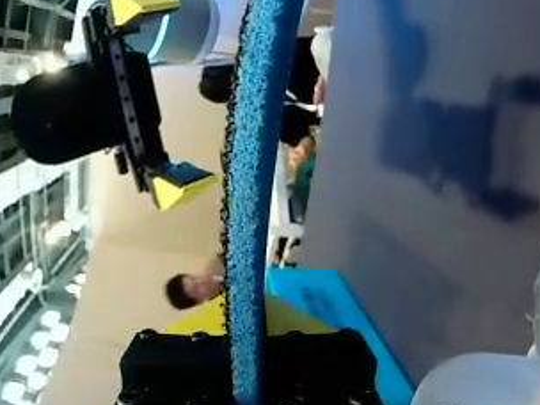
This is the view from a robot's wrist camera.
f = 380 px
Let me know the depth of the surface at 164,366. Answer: Approximately 0.069 meters.
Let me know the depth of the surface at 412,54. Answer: Approximately 0.482 meters.
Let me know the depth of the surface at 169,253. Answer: Approximately 2.706 meters.
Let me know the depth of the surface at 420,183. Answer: Approximately 0.456 meters.
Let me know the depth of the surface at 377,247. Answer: Approximately 0.564 meters.
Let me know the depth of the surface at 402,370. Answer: Approximately 0.427 meters.
